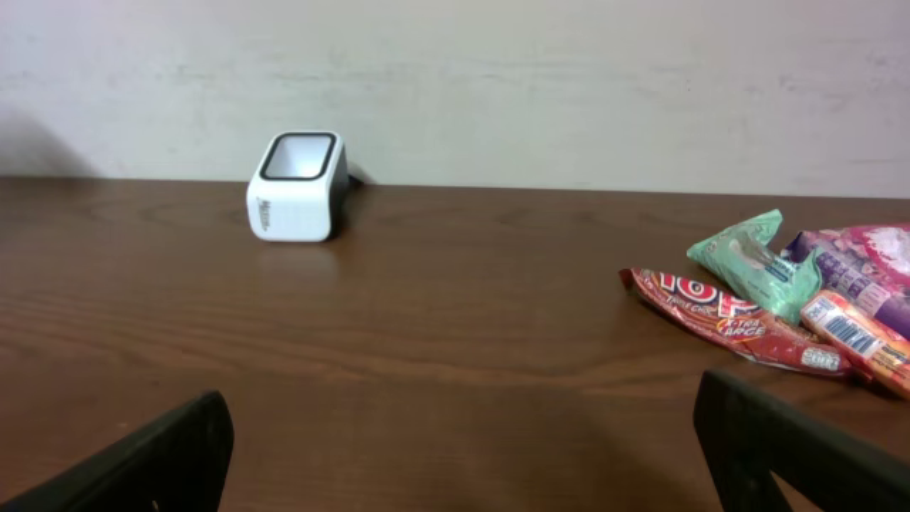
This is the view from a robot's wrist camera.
Query: Checking alignment with the green packet near <778, 283>: does the arm go left or right?
Result: right
Query: Please say if the orange foil packet near <721, 317> is on the left or right of the tool.
Result: right
Query: would 10 cm of forward travel leave the gripper short of the orange foil packet near <721, 317>
Result: yep
Query: how far is the green packet near <778, 283> in front of gripper along the direction its pointing
Give it in cm. Digits only.
Result: 25.1
